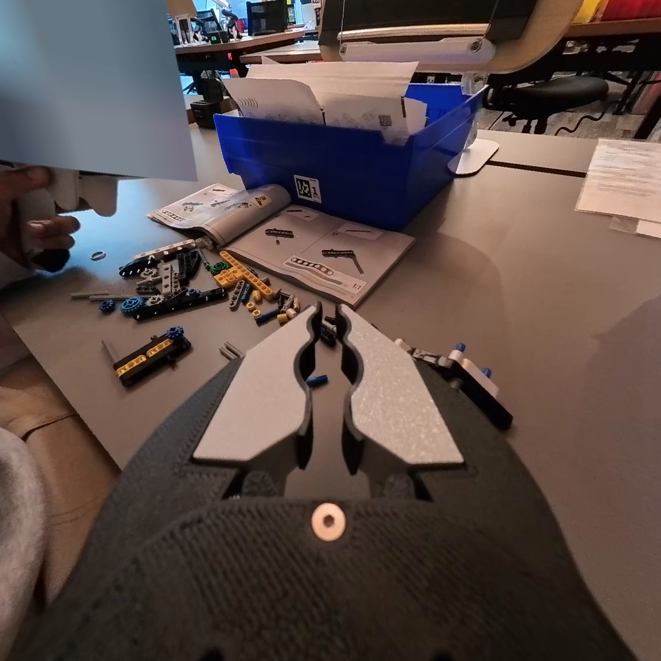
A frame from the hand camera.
<question>Depth of the spot at (418,111) from the viewer? Answer in a sentence.</question>
<answer>The distance between the lens and the spot at (418,111) is 10.4 inches.</answer>
<question>Which of the spot at (402,142) and the spot at (649,512) is at the greater distance from the camera? Answer in a sentence.</question>
<answer>Of the spot at (402,142) and the spot at (649,512), the more distant from the viewpoint is the spot at (402,142).</answer>
<question>How far away from the viewer does the spot at (645,625) sit? Answer in a sentence.</question>
<answer>From the lens, the spot at (645,625) is about 4.5 inches away.</answer>
<question>I'm checking: the spot at (252,260) further than 30 inches from the camera?</question>
<answer>no</answer>
